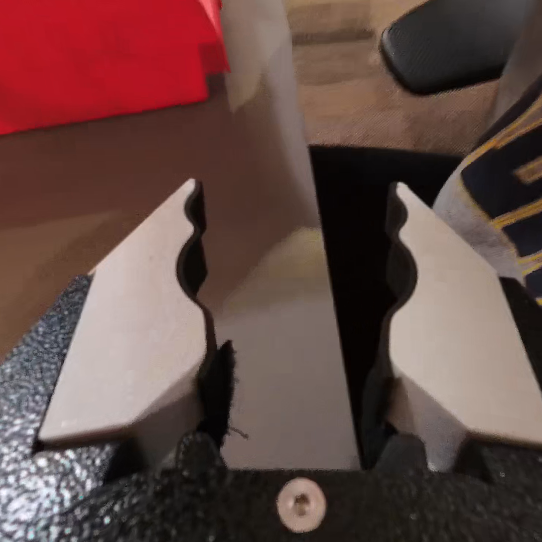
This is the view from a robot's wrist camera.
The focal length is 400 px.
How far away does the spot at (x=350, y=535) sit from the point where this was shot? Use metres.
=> 0.051 m
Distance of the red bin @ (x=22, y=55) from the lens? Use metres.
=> 0.204 m
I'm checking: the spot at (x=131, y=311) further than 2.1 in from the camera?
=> yes
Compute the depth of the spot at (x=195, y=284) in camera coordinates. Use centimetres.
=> 10.8 cm
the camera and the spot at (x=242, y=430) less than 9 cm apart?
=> no
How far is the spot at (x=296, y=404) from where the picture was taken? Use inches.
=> 8.1 in
